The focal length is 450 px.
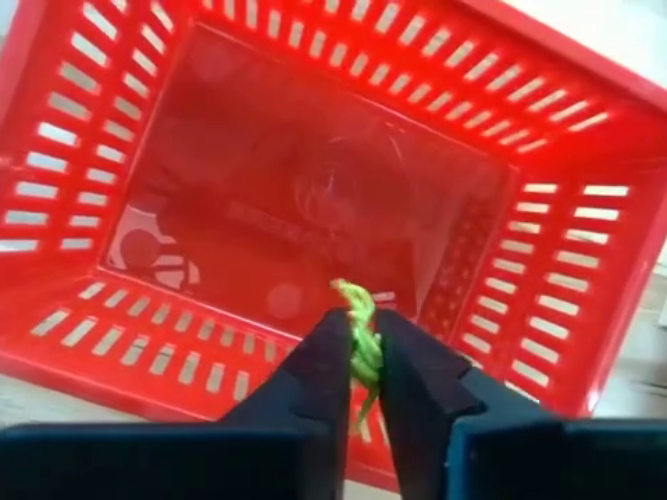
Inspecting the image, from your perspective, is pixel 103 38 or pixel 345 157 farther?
pixel 345 157

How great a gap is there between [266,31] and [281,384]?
0.112 m

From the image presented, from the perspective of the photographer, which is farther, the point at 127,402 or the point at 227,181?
the point at 227,181

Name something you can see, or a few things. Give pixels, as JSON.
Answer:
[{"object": "light green trinket", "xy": [359, 334]}]

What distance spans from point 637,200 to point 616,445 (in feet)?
0.351

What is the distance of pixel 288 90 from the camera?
0.492ft

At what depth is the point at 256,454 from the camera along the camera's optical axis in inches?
1.38

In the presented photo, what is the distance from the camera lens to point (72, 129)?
0.111 meters

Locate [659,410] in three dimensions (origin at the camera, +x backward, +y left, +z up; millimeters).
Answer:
(-188, -135, -67)

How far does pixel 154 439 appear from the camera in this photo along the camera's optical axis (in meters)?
0.035

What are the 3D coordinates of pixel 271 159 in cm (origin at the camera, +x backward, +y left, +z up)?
(-15.1, 2.1, 3.0)

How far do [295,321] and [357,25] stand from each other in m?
0.095

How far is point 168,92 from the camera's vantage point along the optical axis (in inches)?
5.65

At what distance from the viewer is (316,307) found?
0.159 metres

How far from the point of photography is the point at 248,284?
0.154 metres

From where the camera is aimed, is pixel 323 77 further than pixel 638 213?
Yes

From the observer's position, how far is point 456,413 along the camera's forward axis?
6.1 centimetres

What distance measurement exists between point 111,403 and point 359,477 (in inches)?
2.31
